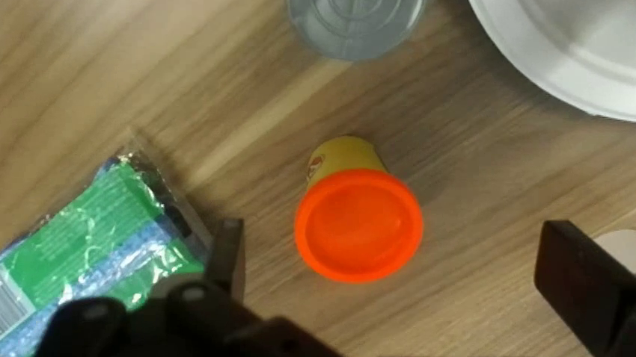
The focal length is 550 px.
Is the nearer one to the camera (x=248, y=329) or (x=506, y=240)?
(x=248, y=329)

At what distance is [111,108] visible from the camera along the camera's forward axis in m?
0.246

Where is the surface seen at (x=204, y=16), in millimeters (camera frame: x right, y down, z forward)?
(-48, -69, 229)

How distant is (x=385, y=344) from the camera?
32.1 centimetres

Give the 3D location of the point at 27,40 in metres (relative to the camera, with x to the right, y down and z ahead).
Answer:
(-0.126, -0.060, 0.230)

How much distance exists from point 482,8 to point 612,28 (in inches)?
2.50

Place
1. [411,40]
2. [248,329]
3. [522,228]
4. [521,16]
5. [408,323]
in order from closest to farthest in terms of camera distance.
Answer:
1. [248,329]
2. [521,16]
3. [411,40]
4. [522,228]
5. [408,323]

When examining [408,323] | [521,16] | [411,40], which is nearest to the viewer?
[521,16]

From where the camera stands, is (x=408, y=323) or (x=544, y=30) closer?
(x=544, y=30)

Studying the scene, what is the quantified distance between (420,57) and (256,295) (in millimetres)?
152

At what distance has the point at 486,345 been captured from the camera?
32.5cm

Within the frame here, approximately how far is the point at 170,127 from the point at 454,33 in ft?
0.439

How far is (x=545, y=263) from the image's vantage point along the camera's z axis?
0.160 metres

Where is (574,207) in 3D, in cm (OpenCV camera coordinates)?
(12.8, 1.4, 28.4)

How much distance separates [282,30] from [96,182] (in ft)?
0.347

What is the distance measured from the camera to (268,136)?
0.841 feet

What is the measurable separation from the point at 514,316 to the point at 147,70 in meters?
0.237

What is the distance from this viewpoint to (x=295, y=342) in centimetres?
9.3

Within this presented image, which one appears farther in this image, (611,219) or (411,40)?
(611,219)

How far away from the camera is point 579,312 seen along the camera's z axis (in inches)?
5.59

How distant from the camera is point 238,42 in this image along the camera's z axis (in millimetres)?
235

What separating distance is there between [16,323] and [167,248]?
8.3 cm

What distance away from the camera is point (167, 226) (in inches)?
9.46
